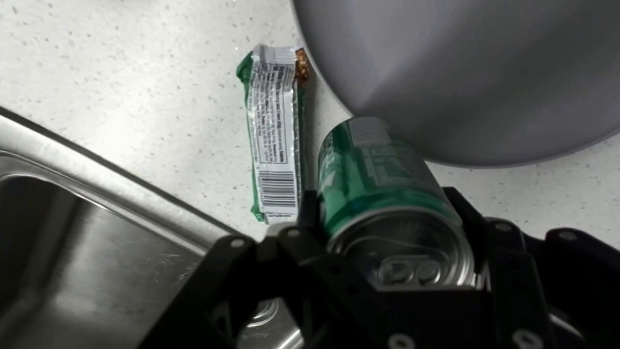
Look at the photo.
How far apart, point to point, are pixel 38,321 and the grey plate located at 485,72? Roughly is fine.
0.67 m

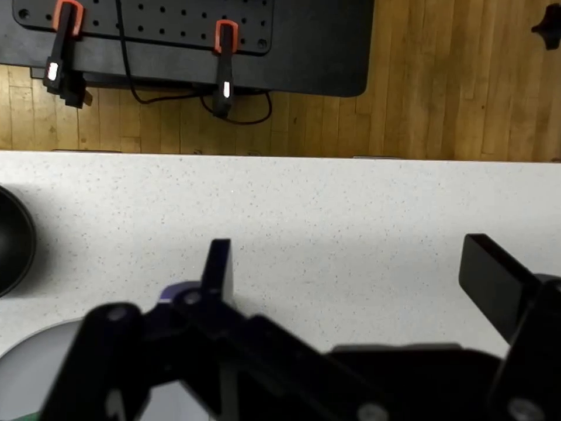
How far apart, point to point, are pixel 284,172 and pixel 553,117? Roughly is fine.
1.63 m

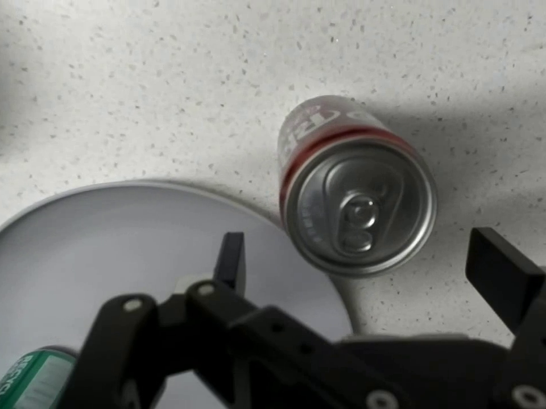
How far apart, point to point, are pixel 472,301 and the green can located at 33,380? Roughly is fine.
0.29 m

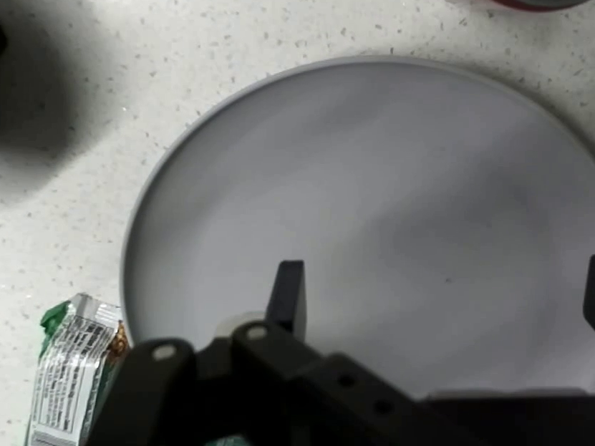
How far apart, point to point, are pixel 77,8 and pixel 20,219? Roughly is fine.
0.12 m

